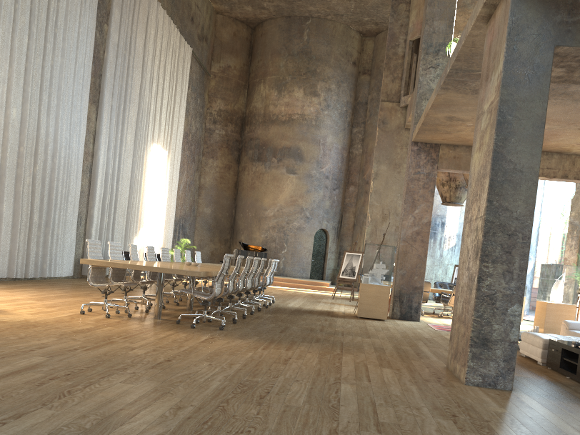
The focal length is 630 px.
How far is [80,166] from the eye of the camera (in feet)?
50.9

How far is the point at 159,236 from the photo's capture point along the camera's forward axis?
875 inches

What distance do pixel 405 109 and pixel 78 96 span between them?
10.5m

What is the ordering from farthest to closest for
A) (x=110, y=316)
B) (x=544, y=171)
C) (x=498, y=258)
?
(x=544, y=171)
(x=110, y=316)
(x=498, y=258)

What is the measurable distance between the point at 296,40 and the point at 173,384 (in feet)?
82.7

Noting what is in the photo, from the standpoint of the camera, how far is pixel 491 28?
7029mm

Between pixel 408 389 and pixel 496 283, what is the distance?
142 centimetres

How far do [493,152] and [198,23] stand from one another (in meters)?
21.7

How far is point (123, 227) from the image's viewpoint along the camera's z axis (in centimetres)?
1874

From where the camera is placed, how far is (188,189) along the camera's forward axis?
26495 mm

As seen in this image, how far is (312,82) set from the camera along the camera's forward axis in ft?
91.8

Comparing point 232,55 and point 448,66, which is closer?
point 448,66

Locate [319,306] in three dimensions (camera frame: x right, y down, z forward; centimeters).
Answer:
(73, 218, 1534)

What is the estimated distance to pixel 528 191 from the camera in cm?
608

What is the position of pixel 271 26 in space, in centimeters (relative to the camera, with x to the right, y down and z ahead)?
(-83, -836, 2872)

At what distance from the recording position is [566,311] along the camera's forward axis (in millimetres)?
13326

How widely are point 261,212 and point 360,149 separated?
5558 millimetres

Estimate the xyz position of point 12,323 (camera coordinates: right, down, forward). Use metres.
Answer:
(-3.09, 1.17, 6.78)

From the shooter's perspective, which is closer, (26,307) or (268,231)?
(26,307)

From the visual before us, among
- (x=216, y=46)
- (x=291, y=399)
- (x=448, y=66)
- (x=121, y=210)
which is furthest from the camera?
(x=216, y=46)

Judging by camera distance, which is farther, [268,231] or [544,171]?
[268,231]

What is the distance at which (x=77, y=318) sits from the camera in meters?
7.77

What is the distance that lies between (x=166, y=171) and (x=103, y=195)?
5.71 meters
